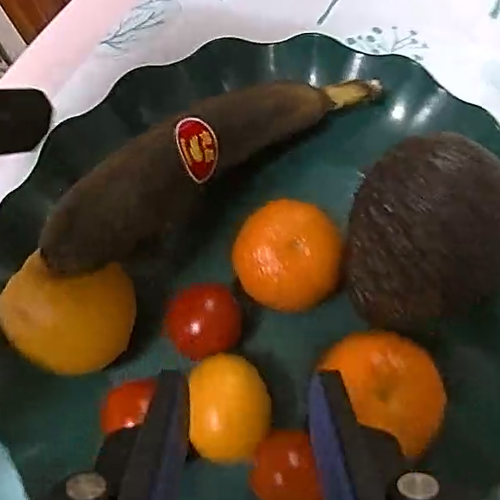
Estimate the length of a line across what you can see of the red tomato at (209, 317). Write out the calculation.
True span ≈ 2.8 cm
Opposite edges: (165, 333), (239, 307)
Span in the image = sqrt((239 - 165)^2 + (333 - 307)^2) = 78 px
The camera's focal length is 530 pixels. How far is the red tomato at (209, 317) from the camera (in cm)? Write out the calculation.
Distance from the camera = focal length * true span / span in the image = 530 * 2.8 / 78 = 19.0 cm
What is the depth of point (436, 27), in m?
0.27
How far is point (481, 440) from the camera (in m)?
0.16
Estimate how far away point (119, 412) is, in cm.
17.3
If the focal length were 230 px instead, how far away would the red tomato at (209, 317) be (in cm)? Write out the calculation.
Distance from the camera = focal length * true span / span in the image = 230 * 2.8 / 78 = 8.3 cm
